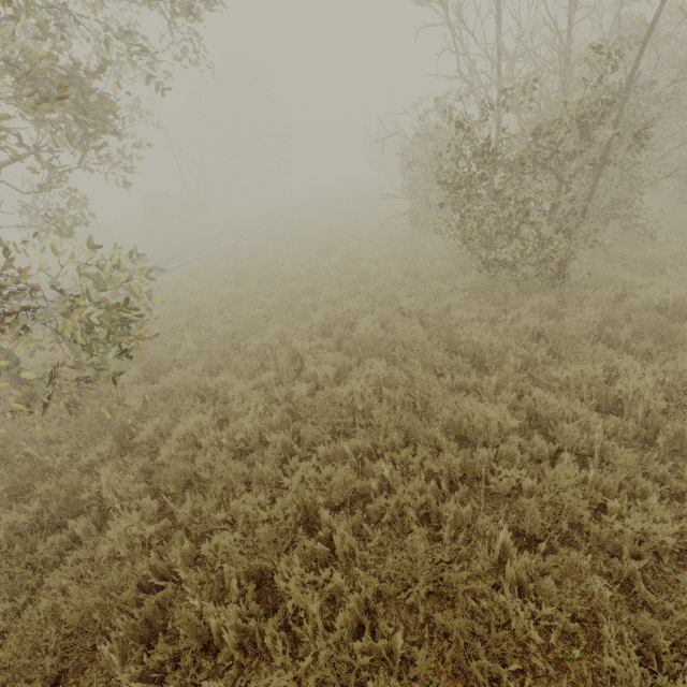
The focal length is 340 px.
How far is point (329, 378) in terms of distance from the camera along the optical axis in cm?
605

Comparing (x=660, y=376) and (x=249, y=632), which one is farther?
(x=660, y=376)

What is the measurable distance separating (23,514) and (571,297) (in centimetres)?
929

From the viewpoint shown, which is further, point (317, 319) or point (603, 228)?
point (603, 228)

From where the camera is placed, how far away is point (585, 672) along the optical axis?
2.49m

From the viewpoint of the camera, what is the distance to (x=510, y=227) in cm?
668

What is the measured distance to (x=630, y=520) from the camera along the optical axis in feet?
9.57

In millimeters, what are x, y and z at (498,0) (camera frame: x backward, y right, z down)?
(-6629, 2993, -6619)

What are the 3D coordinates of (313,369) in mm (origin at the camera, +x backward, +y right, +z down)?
(-6301, -541, 482)

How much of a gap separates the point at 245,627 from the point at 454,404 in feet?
10.9

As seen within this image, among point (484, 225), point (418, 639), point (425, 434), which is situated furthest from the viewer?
point (484, 225)

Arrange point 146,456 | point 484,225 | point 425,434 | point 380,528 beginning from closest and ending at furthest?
point 380,528
point 425,434
point 146,456
point 484,225

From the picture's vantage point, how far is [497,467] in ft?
12.4

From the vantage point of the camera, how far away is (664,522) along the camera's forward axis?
9.93 feet

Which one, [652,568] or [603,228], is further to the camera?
[603,228]

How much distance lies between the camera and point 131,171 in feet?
22.9

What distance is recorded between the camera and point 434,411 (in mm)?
4742

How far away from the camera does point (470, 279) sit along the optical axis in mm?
8516

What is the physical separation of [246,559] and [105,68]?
707 cm

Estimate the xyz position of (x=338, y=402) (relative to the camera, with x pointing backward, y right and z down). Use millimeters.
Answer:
(-4887, -69, 832)

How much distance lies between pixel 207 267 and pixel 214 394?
28.7 ft

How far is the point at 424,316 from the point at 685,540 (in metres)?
5.30

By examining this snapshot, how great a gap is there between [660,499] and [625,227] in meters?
8.12
